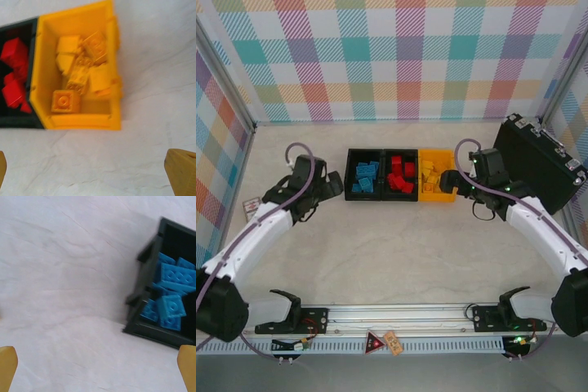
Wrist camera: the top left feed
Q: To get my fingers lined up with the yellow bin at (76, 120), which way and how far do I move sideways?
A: Left 0.011 meters
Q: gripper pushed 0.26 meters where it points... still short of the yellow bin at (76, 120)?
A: No
